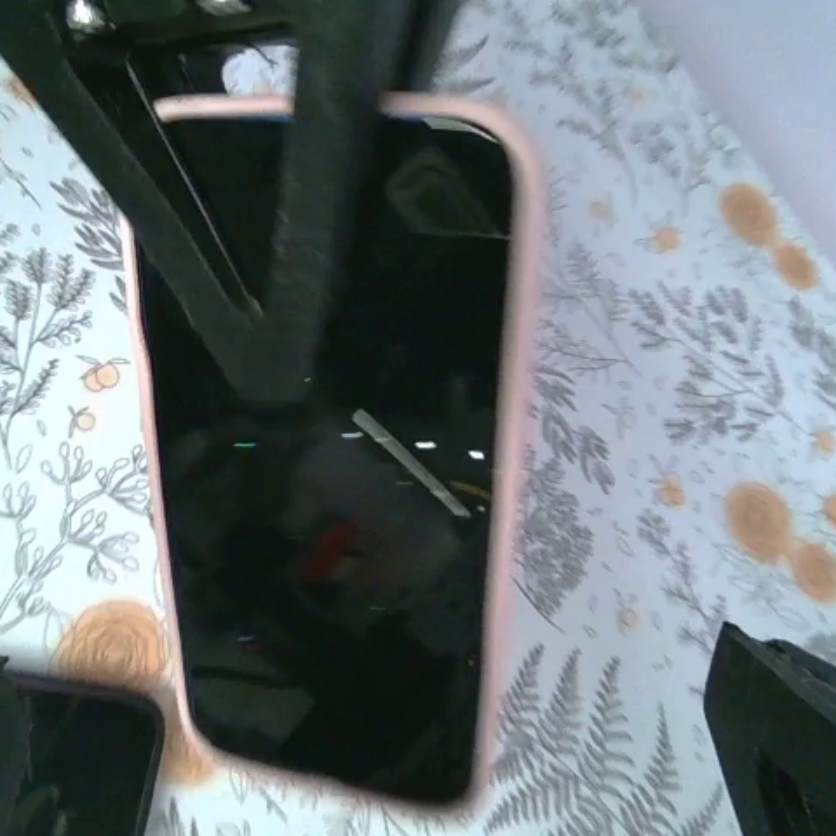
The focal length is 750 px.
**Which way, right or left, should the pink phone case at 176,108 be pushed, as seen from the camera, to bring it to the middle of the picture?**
right

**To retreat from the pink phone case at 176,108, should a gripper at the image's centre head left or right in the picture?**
right

